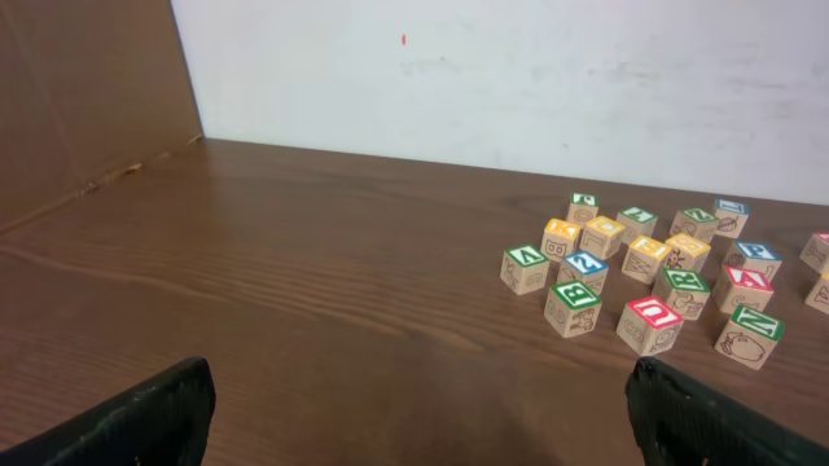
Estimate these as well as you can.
Q: How far across, left or right, is the cube at <574, 303> from the jaws? Tell me briefly.
A: That's 4.7 inches to the right.
Q: Along the approach axis only, how far from the fingertips to the wooden block at <525, 266>? Tell me briefly.
A: About 9.4 inches, forward only.
Q: How much farther forward along the approach axis is the cube at <574, 303> than the fingertips? Tell me briefly.
A: Around 7.6 inches to go.
Q: How far to the side of the end effector does the wooden block at <525, 266> lie? Tell me briefly.
A: My estimate is 3.6 inches to the right.
